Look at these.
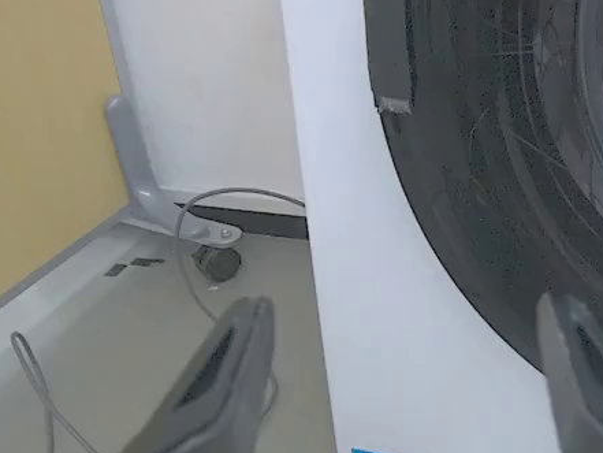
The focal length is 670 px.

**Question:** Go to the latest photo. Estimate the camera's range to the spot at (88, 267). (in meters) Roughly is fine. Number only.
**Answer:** 1.11

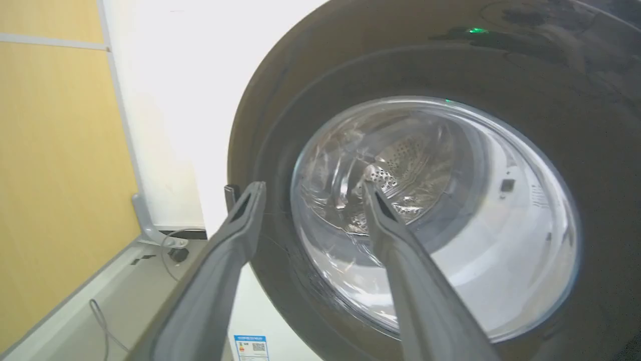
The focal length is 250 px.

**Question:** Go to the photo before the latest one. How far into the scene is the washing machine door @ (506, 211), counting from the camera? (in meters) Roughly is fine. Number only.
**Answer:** 0.35

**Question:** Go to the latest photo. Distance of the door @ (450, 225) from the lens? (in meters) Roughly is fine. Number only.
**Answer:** 0.43

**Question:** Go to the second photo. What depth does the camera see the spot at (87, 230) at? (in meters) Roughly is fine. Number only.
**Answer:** 0.75

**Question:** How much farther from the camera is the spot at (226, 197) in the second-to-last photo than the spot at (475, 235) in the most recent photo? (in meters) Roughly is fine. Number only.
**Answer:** 0.71

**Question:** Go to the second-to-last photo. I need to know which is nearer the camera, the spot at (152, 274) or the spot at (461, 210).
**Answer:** spot at (461, 210)

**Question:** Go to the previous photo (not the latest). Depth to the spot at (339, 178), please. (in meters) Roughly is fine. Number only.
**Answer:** 0.41

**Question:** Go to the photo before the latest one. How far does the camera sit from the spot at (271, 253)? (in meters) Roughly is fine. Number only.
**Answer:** 1.13

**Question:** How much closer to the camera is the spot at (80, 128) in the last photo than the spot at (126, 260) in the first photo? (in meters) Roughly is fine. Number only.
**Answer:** 0.45

